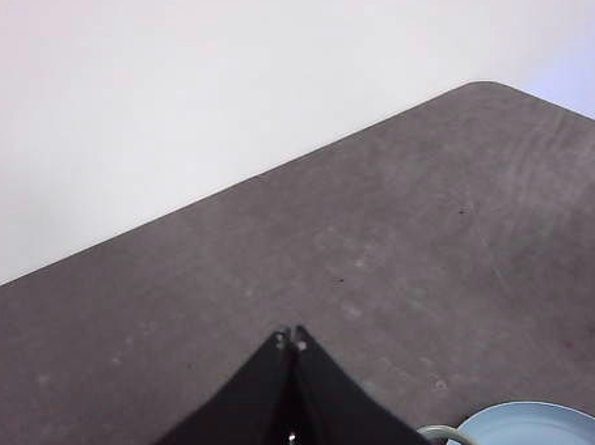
The picture puts pixel (405, 268) at a depth of 81 centimeters.
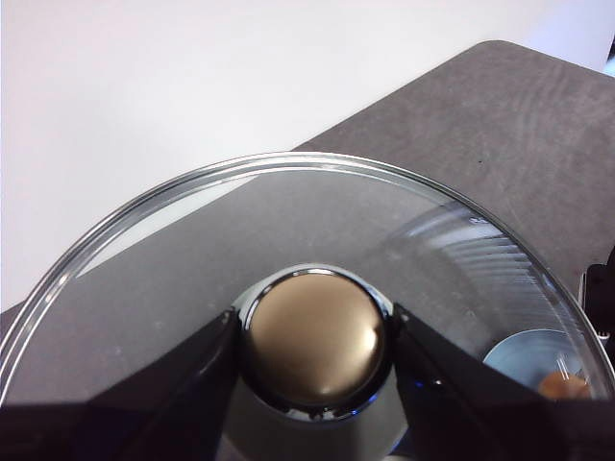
The picture puts pixel (340, 218) at a depth of 74 centimeters.
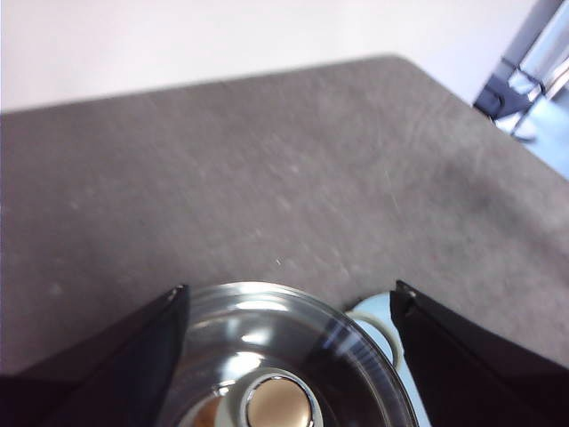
The picture puts pixel (236, 307) at a depth of 35 centimeters.
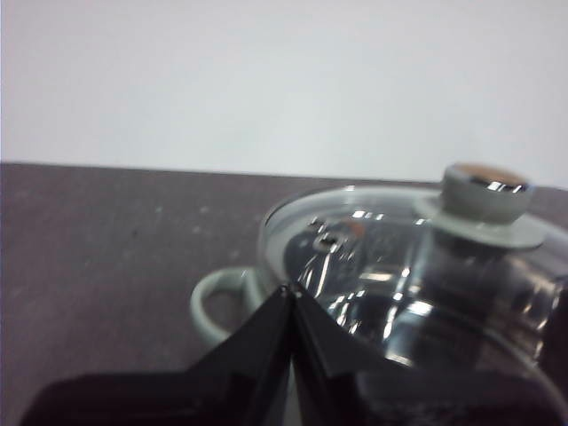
The picture puts pixel (9, 91) at a depth of 65 centimeters.
